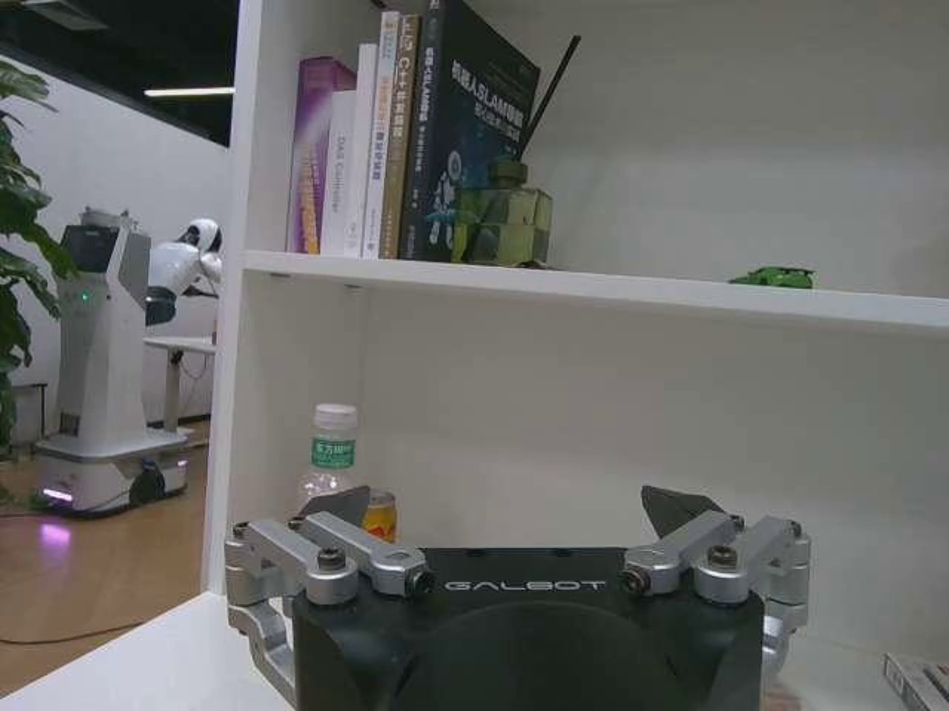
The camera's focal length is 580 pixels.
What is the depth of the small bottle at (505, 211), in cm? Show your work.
Real size ~ 9.2 cm
Opposite edges: (458, 208), (550, 215)
Size in pixels = sqrt((550 - 458)**2 + (215 - 208)**2) = 92 px
Distance = focal length * real size / size in pixels = 580 * 9.2 / 92 = 58.0 cm
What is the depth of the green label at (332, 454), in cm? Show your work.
Real size ~ 3.8 cm
Opposite edges: (312, 454), (353, 454)
Size in pixels = 353 - 312 = 41 px
Distance = focal length * real size / size in pixels = 580 * 3.8 / 41 = 53.8 cm
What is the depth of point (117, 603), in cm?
187.2
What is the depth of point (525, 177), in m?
0.58
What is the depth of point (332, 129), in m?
0.57
